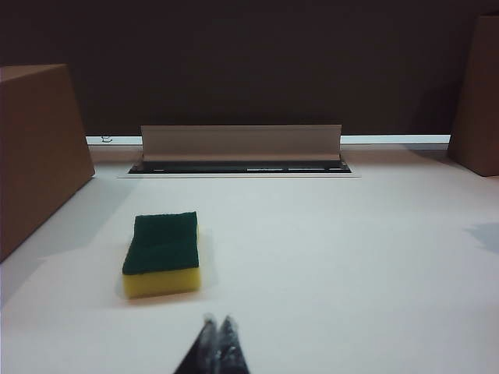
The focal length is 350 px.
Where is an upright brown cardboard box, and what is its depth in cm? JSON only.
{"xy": [39, 149], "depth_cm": 44.0}
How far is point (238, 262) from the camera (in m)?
0.380
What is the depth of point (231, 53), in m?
0.626
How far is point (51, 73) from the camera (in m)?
0.467
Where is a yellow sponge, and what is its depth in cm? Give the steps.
Position in the image: (163, 253)
Opposite edges: (125, 257), (198, 252)
Size in the image = √((198 − 125)² + (257 − 252)²) = 73 px
Real size ≈ 6.9 cm
Distance = focal length × real size ÷ size in the image = 350 × 6.9 ÷ 73 = 33.1 cm
